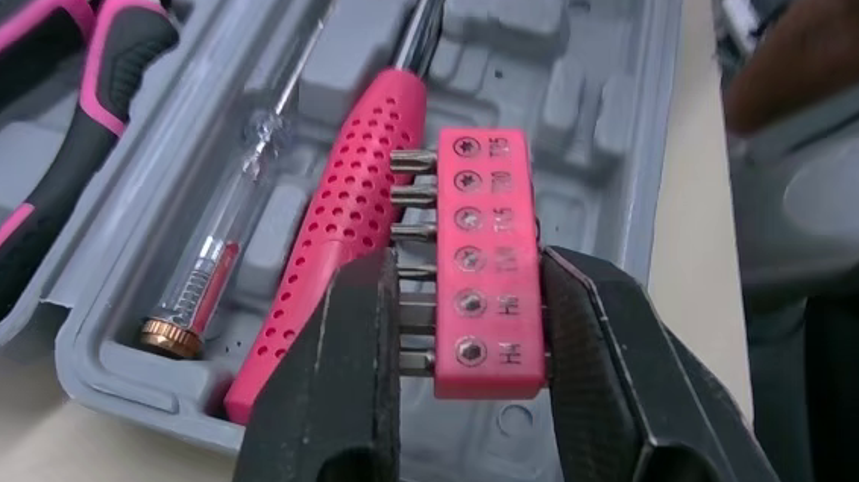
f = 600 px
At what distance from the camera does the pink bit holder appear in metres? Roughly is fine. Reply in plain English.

I'd say 0.10 m.

